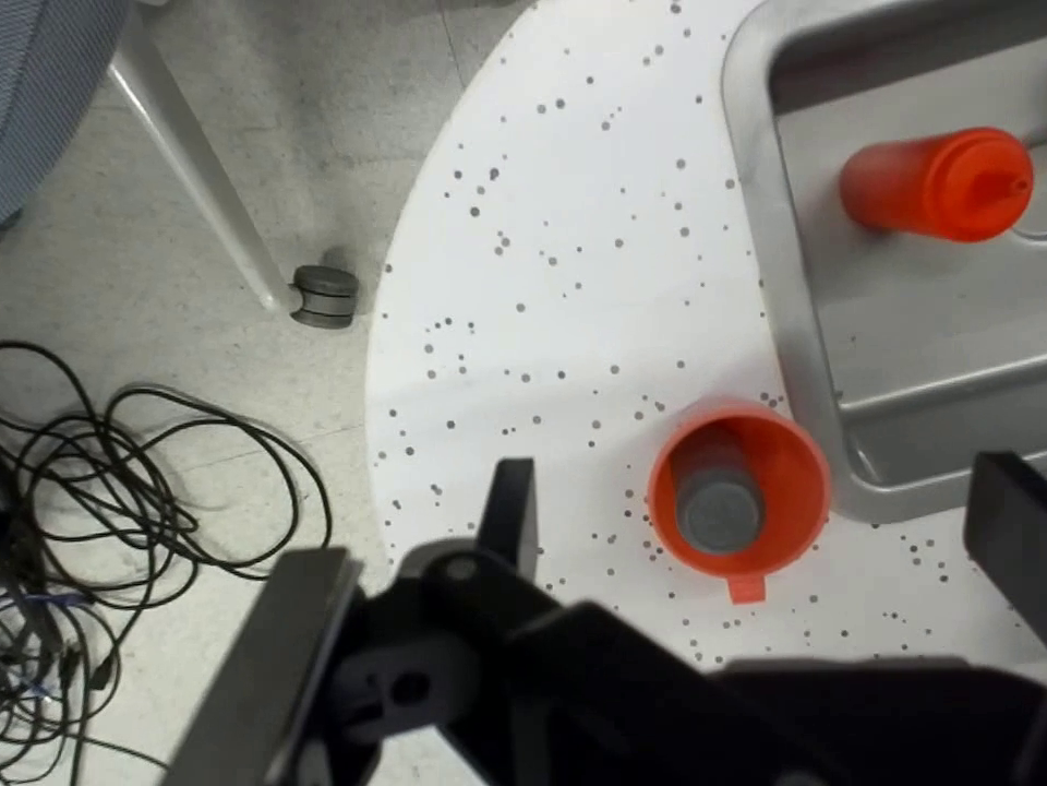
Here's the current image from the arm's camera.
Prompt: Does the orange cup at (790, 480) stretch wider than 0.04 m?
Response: Yes.

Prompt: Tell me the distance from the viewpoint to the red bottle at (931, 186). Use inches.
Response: Approximately 9.2 in.

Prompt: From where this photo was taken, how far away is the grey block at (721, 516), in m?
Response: The camera is 0.227 m from the grey block at (721, 516).

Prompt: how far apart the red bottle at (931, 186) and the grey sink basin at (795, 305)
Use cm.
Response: About 5.3 cm, straight-line.

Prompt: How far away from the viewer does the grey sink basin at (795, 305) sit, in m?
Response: I'd say 0.259 m.

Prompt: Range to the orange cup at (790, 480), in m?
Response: It's 0.243 m away.

